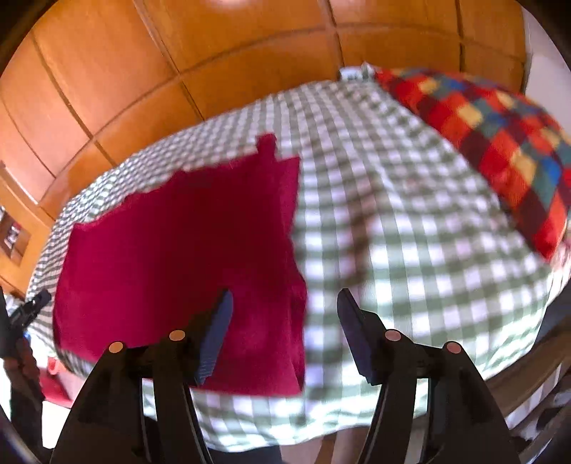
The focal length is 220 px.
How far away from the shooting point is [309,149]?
272mm

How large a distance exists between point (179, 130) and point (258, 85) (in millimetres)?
253

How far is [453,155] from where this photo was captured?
0.195 meters

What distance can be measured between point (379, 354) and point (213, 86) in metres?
0.590

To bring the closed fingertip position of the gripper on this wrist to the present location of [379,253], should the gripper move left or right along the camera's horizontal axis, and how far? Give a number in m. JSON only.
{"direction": "right", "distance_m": 0.072}

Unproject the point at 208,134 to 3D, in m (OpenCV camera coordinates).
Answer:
(-0.154, -0.206, 0.384)

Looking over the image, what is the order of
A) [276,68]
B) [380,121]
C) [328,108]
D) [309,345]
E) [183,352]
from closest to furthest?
[183,352], [309,345], [380,121], [328,108], [276,68]

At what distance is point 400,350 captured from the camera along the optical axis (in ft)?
0.214

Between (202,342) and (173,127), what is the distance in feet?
2.055

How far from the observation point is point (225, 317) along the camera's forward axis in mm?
103

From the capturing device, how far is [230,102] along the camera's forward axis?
0.469m

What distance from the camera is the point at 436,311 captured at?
0.131 m

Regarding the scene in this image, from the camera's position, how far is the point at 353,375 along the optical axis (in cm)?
12.6

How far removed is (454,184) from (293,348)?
23.1 cm

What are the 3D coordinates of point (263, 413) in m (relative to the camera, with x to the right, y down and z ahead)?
(-0.018, 0.133, 0.128)

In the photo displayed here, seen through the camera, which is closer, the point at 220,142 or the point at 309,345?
the point at 309,345

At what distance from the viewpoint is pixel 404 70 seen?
290 mm

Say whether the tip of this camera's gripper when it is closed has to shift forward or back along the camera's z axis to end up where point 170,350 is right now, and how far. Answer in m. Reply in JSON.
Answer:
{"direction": "back", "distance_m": 0.064}

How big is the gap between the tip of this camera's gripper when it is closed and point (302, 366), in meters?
0.055

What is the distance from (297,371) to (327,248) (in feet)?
0.337

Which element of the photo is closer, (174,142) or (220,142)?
(220,142)

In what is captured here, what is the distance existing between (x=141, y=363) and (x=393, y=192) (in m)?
0.227

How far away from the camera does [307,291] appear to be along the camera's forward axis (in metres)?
0.169

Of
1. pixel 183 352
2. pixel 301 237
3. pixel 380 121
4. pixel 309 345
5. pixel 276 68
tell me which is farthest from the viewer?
pixel 276 68

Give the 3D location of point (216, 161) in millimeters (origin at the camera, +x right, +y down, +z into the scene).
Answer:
(-106, -117, 309)

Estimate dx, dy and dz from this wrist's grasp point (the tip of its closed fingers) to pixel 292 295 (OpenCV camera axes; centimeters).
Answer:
(0.4, 0.6, 3.3)

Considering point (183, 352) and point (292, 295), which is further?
point (292, 295)
